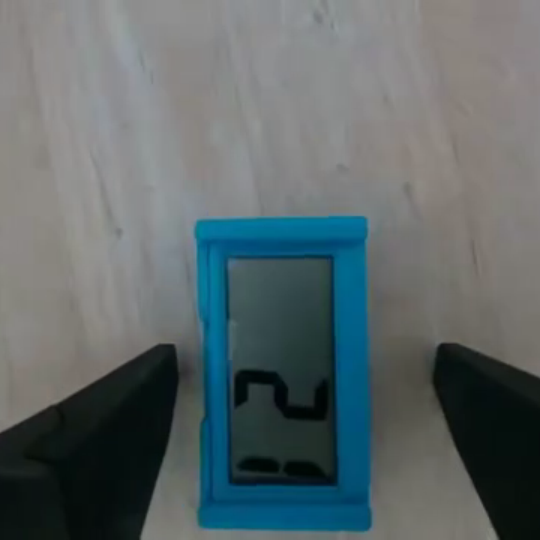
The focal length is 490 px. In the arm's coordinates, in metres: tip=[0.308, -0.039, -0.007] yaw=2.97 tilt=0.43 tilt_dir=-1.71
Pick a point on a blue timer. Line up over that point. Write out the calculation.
Blue timer: at (282, 372)
Spot straight below the gripper: (305, 359)
Offset right in the picture ≈ -0.005 m
Offset up in the picture ≈ -0.001 m
Picture right, in the arm's axes = (cos(yaw), sin(yaw)) = (cos(2.97), sin(2.97)) = (-0.985, 0.171)
Picture up, in the arm's axes = (-sin(yaw), cos(yaw)) = (-0.171, -0.985)
Move = offset right × picture right + offset up × picture up = -0.005 × (-0.985, 0.171) + (-0.001) × (-0.171, -0.985) = (0.005, 0.000) m
Goal = tip + move = (0.308, -0.039) + (0.005, 0.000) = (0.313, -0.039) m
Distance to move = √(0.005² + 0.000²) = 0.005 m
Lined up to begin with (within 0.02 m)? 0.005 < 0.02, so yes
